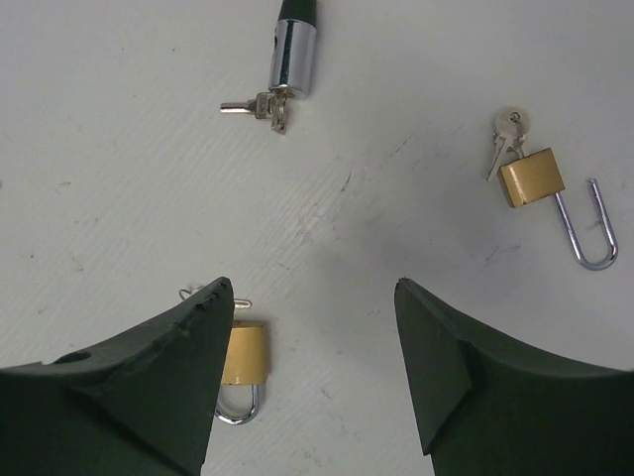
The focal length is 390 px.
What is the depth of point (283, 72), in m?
0.229
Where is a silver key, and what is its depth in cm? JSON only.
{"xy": [511, 121], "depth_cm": 22.6}
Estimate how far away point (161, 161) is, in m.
0.268
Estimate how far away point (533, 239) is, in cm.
23.3
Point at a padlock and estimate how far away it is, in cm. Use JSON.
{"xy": [533, 178], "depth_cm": 22.0}
